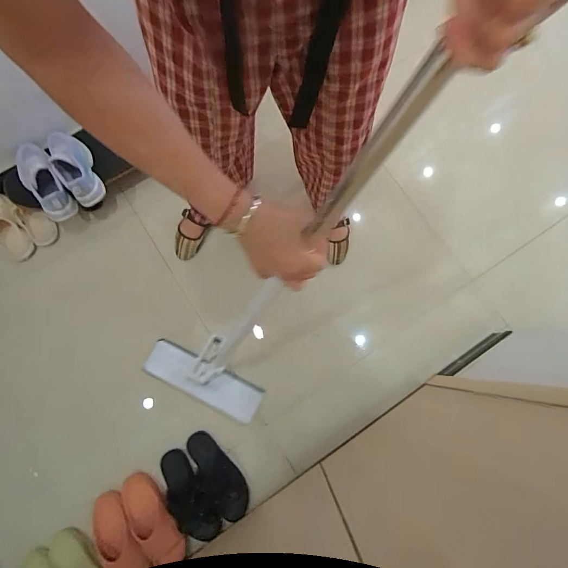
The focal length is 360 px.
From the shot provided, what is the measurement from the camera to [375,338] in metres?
1.19

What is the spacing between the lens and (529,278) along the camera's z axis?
1.25 meters

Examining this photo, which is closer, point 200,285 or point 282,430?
point 282,430

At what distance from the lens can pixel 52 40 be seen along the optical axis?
0.25 metres

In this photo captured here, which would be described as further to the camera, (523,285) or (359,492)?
(523,285)

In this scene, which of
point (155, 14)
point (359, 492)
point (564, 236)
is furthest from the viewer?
point (564, 236)

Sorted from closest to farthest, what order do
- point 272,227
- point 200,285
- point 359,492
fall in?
point 272,227 < point 359,492 < point 200,285

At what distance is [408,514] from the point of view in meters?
0.77

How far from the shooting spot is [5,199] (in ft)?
3.55

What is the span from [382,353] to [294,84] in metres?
0.85

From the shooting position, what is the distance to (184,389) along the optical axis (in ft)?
3.34

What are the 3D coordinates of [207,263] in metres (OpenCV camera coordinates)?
(-0.249, -0.068, 1.156)

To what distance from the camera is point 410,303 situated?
1221 millimetres

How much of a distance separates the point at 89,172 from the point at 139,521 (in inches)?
37.60

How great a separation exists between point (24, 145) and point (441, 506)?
139.7 cm

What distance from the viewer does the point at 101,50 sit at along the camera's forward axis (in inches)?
11.33

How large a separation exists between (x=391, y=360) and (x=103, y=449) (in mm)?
902

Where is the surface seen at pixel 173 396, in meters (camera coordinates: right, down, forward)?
(-0.323, 0.328, 1.044)

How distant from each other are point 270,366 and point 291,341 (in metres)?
0.10

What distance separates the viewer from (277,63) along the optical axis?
0.53m

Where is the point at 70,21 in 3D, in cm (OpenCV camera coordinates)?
(-15.8, -19.4, 26.5)

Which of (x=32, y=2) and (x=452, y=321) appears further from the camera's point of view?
(x=452, y=321)

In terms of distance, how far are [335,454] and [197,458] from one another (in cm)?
38.0
